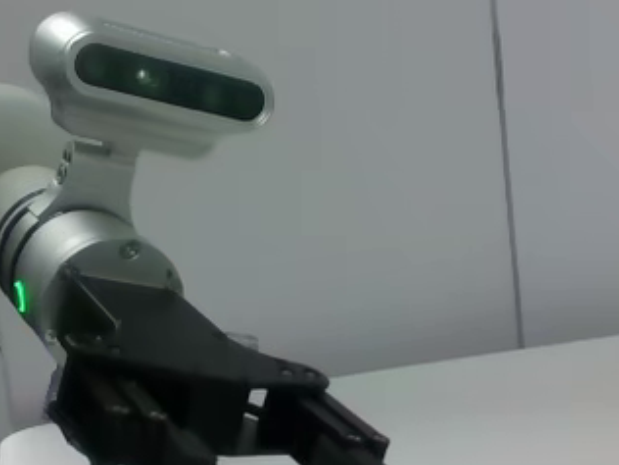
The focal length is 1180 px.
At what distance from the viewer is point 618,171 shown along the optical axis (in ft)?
3.16

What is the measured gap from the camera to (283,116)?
92.5 centimetres

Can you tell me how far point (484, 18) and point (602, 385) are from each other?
1.000 ft

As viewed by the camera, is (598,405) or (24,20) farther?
(24,20)

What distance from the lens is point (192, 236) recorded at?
0.93m

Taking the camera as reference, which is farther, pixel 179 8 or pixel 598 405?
pixel 179 8

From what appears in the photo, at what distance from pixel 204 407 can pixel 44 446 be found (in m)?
0.38

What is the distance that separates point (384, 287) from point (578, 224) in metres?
0.16

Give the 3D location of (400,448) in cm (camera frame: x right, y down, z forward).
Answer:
(5.2, 12.5, 70.1)

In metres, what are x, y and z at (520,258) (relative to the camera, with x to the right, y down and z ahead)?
(0.166, 0.020, 0.965)

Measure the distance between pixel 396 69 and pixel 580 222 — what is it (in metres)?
0.19

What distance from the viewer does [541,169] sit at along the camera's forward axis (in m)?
0.96

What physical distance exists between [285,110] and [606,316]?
306mm

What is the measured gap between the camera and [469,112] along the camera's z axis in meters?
0.94

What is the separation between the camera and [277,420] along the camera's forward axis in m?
0.46

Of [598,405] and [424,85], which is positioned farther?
[424,85]

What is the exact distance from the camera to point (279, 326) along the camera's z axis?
3.118ft

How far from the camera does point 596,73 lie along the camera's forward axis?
949mm

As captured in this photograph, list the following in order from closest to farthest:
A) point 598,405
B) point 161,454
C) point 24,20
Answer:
point 161,454 < point 598,405 < point 24,20

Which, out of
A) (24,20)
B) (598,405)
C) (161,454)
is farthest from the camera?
(24,20)

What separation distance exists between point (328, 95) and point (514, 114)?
0.481ft

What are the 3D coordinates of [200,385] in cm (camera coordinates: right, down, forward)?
(-3.9, 5.5, 42.2)

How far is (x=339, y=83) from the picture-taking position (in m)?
0.93
